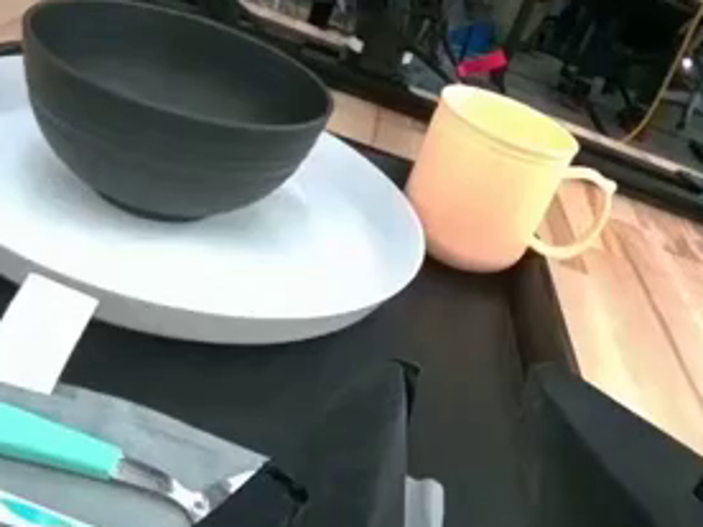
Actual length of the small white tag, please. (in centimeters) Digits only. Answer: 3.9
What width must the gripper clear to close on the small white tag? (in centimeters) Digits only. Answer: 2.6
